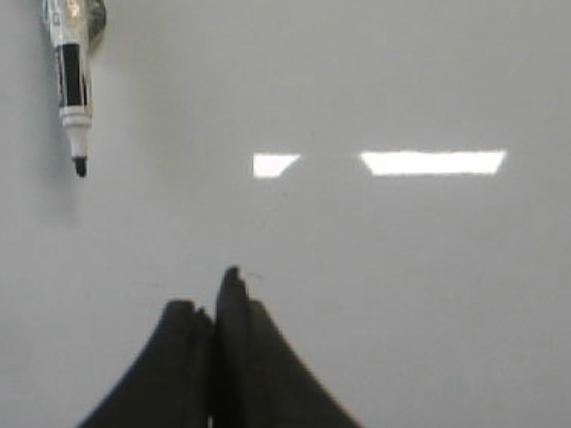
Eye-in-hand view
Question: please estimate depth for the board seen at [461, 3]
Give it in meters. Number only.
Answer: 0.369

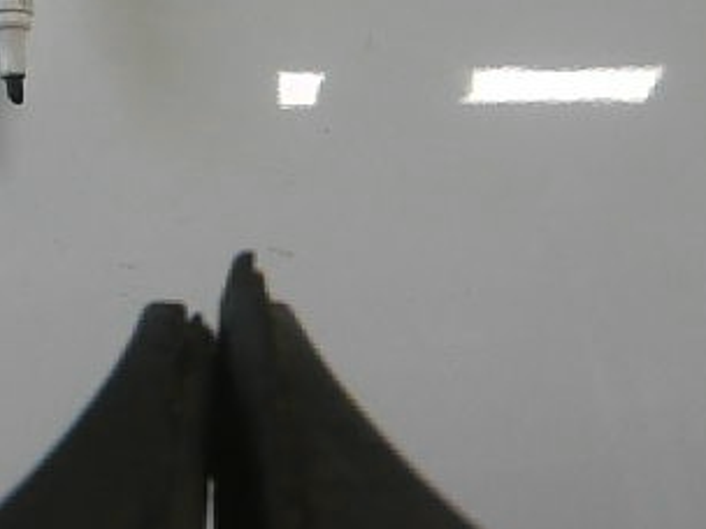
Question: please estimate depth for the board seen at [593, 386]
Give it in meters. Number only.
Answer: 0.370

